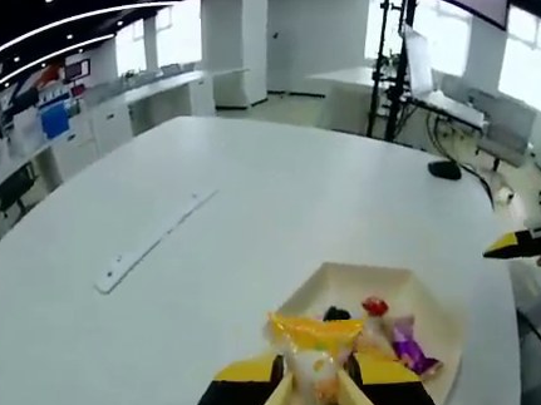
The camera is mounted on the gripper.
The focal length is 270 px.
Prompt: I'd like the distance from the camera to the yellow snack packet at column 313, row 359. [centimeters]
Response: 9.8 centimeters.

Prompt: depth of the point at column 310, row 35
[centimeters]
Response: 399.8 centimeters.

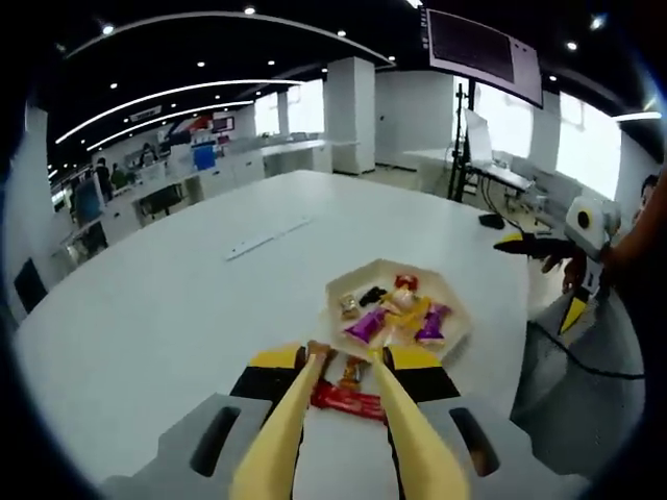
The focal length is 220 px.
Prompt: I'd like the distance from the camera to the red wrapped snack bar at column 349, row 401. [centimeters]
Response: 19.5 centimeters.

Prompt: depth of the flat strip at column 266, row 239
[centimeters]
Response: 52.6 centimeters.

